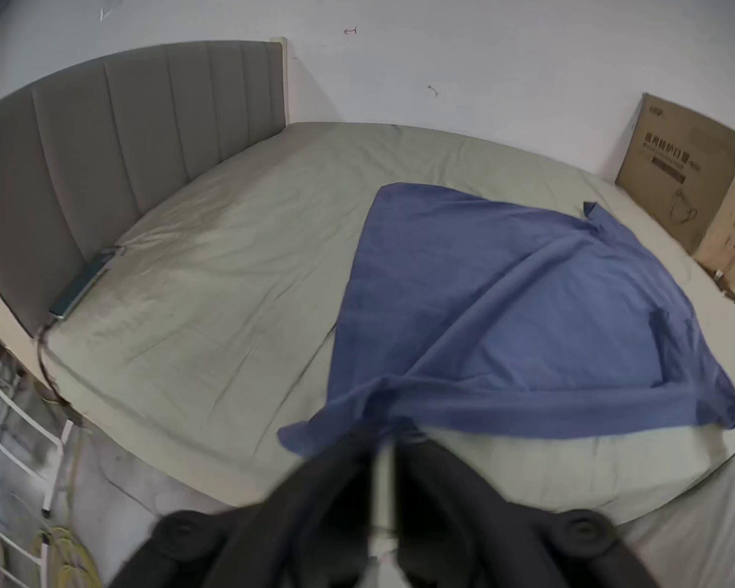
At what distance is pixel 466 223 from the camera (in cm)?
40.9

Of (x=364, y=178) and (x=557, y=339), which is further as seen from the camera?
(x=364, y=178)

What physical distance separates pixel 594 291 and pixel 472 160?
1.705 ft

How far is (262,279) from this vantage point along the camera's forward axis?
0.30m

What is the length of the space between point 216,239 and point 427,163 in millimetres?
497

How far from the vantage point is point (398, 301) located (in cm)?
28.5

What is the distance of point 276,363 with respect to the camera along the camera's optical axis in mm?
228

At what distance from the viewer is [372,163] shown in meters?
0.60

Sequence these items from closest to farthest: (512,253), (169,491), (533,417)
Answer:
(169,491) < (533,417) < (512,253)

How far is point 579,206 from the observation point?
1.780ft

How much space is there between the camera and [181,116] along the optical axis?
46.5 cm

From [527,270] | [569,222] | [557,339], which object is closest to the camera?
[557,339]

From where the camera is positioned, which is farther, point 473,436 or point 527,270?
point 527,270

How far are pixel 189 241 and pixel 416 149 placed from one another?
61.8cm

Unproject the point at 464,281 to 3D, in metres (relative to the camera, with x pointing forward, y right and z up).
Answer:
(0.308, 0.110, 0.014)

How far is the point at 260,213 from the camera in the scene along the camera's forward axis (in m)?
0.42

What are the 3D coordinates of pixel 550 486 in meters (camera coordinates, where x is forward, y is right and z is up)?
(0.151, 0.139, -0.148)

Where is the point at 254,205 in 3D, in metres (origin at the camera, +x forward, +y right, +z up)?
(0.444, -0.194, 0.152)

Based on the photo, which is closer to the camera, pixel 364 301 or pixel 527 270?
pixel 364 301

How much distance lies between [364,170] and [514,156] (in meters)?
0.59

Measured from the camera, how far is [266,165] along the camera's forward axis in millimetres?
594

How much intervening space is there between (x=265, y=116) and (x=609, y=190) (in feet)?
4.15

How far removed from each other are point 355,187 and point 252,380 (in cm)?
39.1
